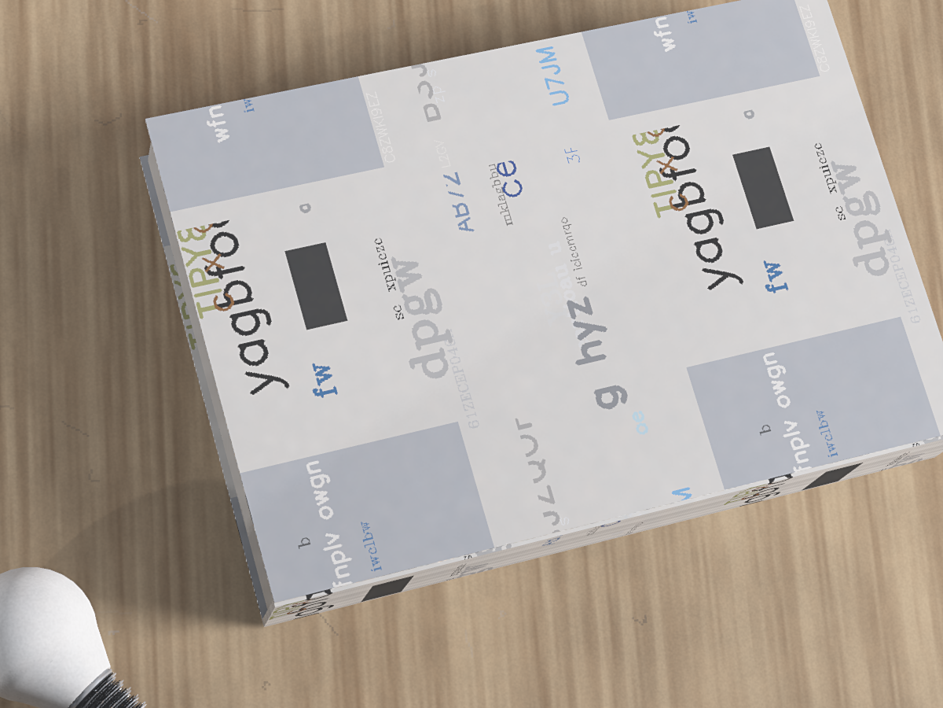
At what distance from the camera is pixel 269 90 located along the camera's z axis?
717 mm

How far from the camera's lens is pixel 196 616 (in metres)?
0.67

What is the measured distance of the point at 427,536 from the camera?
0.66 m

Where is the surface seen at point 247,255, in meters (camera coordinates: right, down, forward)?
(-0.060, -0.026, 0.671)

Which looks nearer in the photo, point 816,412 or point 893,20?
point 816,412

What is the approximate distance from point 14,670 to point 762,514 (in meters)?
0.22

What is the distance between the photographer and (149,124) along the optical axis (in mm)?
676

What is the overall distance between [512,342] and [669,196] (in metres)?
0.06

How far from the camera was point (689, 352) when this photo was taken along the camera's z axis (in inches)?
27.00

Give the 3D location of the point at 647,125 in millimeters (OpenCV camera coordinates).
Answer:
(49, -64, 703)

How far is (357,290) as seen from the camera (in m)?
0.67

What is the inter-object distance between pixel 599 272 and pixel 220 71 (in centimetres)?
12.5

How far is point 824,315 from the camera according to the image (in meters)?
0.70

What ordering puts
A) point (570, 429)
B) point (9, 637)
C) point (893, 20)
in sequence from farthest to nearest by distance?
1. point (893, 20)
2. point (570, 429)
3. point (9, 637)

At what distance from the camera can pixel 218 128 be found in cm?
67.9

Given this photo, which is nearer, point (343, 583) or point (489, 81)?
point (343, 583)

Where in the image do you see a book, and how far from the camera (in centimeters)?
(542, 297), 68.2 centimeters

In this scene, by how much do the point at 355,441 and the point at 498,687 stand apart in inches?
3.14
